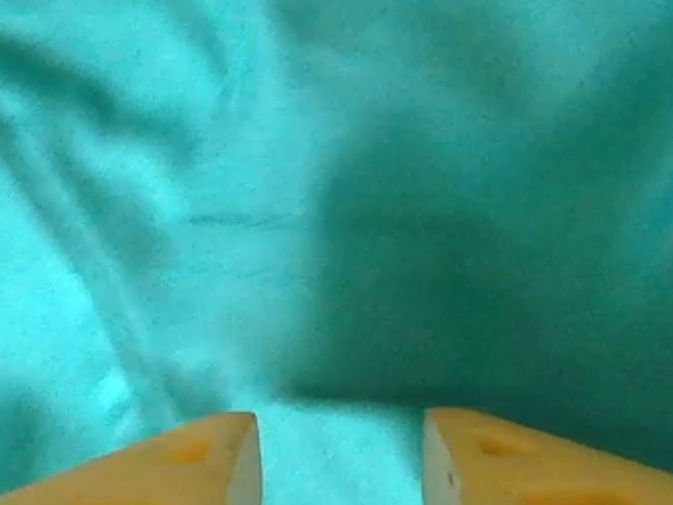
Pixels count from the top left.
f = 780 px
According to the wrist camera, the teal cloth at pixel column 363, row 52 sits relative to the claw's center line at 3.7 cm up.
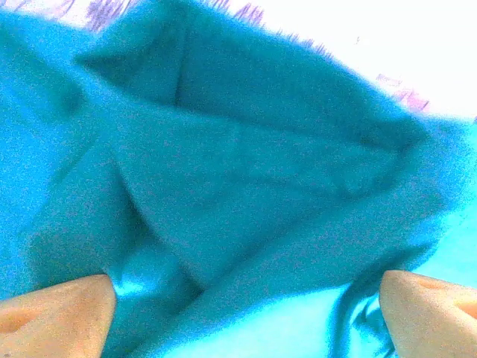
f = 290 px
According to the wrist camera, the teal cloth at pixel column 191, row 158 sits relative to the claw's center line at 3.4 cm up.
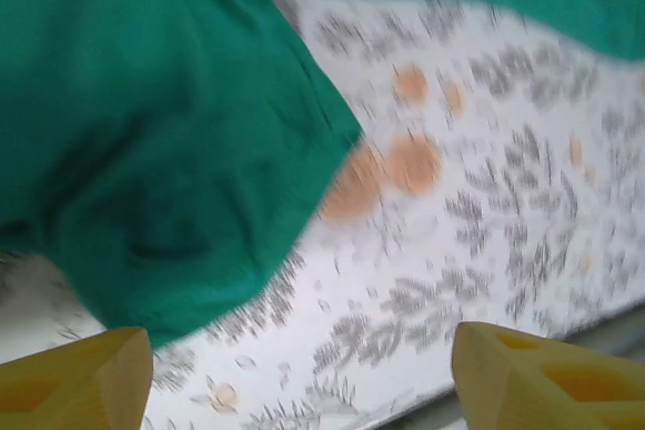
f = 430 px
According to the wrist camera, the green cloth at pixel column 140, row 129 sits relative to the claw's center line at 2.4 cm up.
